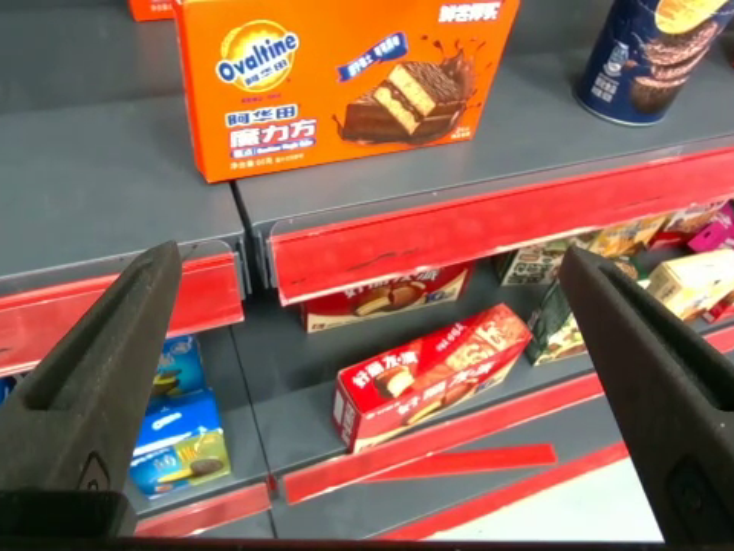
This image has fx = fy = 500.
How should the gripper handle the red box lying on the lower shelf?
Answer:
Grasp it gently across its narrow sides so that the thin cardboard is not crushed.
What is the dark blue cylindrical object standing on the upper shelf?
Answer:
It is a cylindrical container with a picture of round, dark snacks on its side.
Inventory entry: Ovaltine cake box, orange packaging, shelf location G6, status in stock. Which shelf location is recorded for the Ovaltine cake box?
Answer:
Shelf location G6
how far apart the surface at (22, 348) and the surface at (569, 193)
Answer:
31.3 cm.
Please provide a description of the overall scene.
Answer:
The photo shows grey store shelves with red edge strips, stocked with colourful packaged snacks. An orange box and a dark blue cylindrical container stand on the upper shelf, while red, blue and other packages lie below. Two dark gripper fingers extend into the view from the left and right.
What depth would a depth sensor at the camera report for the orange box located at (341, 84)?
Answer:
25.5 cm.
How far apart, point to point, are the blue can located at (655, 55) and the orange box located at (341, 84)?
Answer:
20.5 cm.
